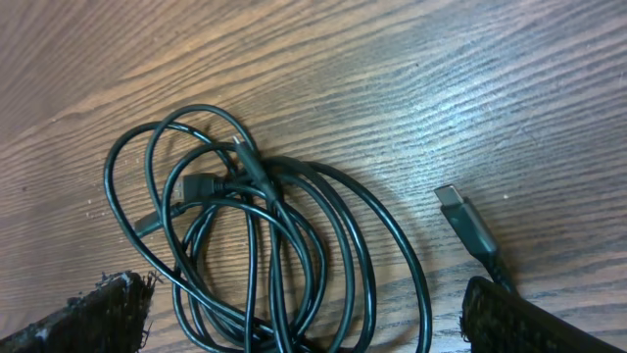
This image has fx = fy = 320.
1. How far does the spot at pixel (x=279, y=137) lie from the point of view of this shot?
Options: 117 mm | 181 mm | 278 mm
181 mm
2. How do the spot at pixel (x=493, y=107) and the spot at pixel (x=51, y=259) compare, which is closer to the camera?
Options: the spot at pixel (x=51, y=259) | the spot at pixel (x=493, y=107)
the spot at pixel (x=493, y=107)
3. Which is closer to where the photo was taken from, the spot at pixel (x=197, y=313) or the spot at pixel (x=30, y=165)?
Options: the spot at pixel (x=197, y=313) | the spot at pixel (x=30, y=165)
the spot at pixel (x=197, y=313)
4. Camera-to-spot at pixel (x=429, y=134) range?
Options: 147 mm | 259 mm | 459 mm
147 mm
